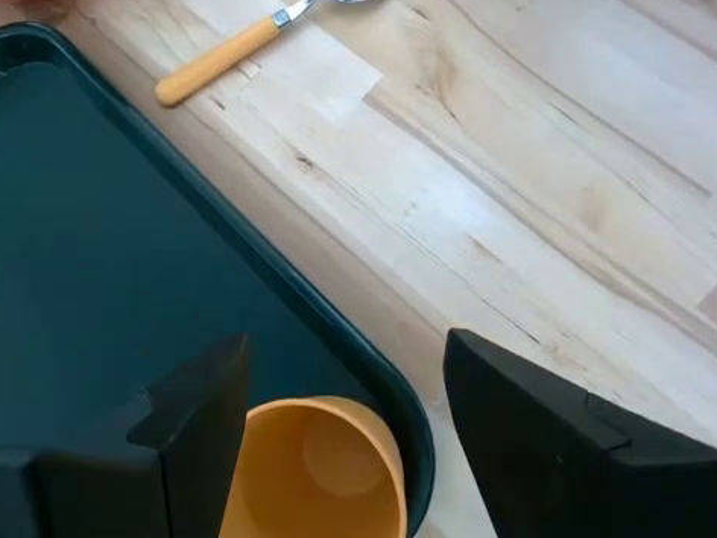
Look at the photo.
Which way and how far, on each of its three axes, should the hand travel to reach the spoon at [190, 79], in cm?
8.5 cm left, 5.7 cm up and 26.6 cm forward

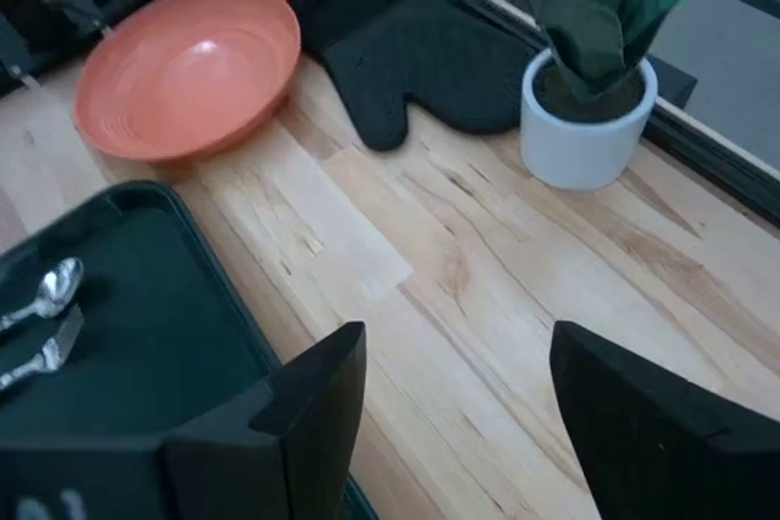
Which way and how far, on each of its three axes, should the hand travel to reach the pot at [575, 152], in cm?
11.2 cm right, 0.9 cm up and 26.5 cm forward

